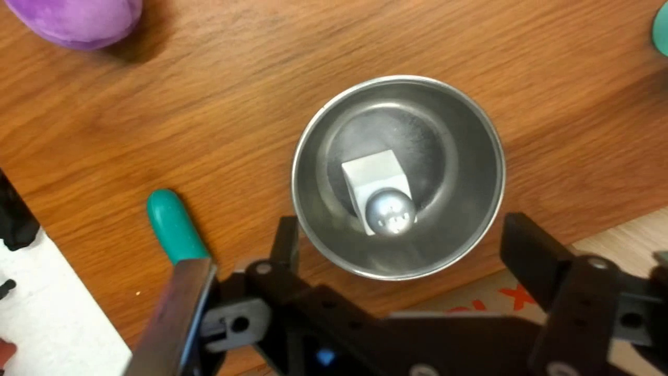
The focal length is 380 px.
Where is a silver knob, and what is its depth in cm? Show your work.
Pixel: (390, 207)
Endpoints: (365, 212), (416, 212)
Apparent size = 416 - 365 = 51 px
True size: about 2.9 cm
Depth = focal length * true size / apparent size = 380 * 2.9 / 51 = 21.6 cm
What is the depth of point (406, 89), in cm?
21.3
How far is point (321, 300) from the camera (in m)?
0.09
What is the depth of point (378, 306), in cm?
29.9
